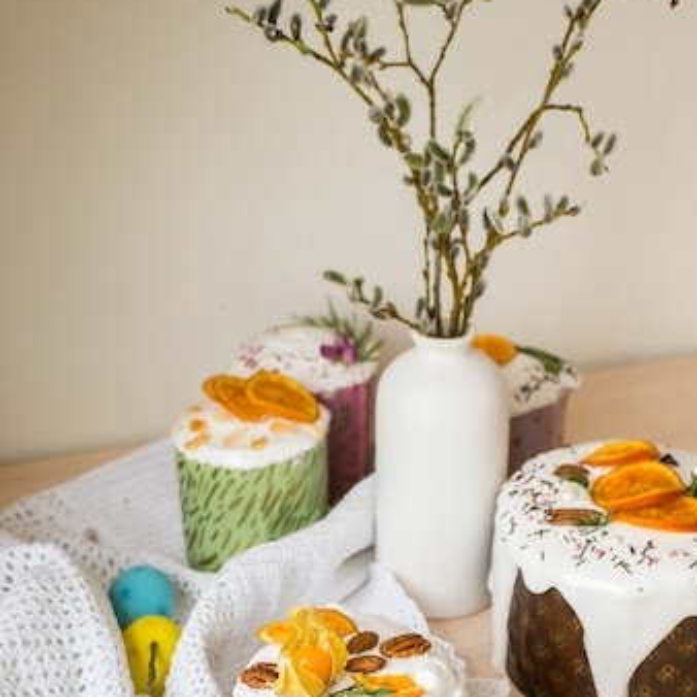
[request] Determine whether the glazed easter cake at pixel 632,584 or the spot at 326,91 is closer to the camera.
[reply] glazed easter cake at pixel 632,584
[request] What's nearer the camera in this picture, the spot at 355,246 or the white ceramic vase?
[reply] white ceramic vase
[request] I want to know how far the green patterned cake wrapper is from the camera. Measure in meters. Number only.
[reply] 1.33
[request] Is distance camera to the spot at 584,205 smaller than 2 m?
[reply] yes
